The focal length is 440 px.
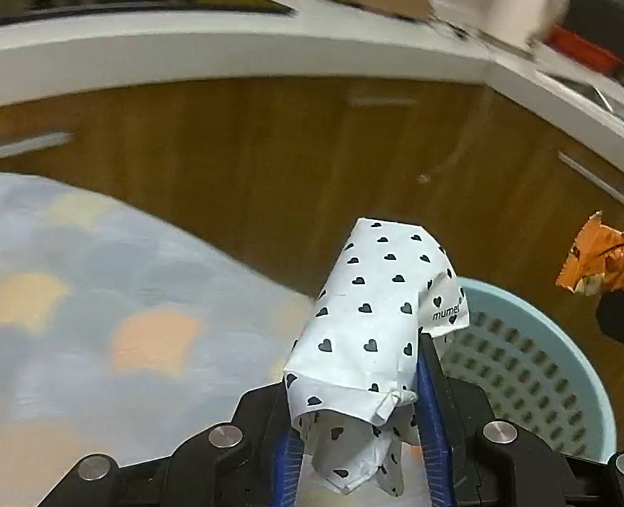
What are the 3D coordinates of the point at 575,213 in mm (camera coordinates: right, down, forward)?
(445, -67, 649)

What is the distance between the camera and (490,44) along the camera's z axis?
0.871 m

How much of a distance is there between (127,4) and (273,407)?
0.448 meters

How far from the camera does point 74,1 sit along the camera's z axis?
362 millimetres

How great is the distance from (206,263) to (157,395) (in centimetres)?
10.7

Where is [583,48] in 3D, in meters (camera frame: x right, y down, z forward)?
(0.750, -0.583, 0.969)

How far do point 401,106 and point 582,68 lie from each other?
2.469 ft

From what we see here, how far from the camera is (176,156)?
1.499 feet

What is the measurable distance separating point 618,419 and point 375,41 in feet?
2.610

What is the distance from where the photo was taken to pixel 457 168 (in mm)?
815

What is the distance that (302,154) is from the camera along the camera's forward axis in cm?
58.1

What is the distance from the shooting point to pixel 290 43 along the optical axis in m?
0.438

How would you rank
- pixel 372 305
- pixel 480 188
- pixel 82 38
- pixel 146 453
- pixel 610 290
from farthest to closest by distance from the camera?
pixel 480 188
pixel 82 38
pixel 146 453
pixel 610 290
pixel 372 305

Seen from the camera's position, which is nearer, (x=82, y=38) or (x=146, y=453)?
(x=146, y=453)

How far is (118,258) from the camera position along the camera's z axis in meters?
0.276

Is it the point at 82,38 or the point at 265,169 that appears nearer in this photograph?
the point at 82,38

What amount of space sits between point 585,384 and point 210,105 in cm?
48.0

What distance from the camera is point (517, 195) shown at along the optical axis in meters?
0.730

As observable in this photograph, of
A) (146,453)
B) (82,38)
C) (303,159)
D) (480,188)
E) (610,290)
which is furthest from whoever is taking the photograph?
(480,188)

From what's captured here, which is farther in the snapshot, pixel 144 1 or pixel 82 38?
pixel 144 1

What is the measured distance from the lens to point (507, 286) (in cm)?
79.6

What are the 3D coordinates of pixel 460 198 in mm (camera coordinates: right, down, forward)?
(290, -109, 828)

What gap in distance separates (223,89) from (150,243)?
22.1 centimetres
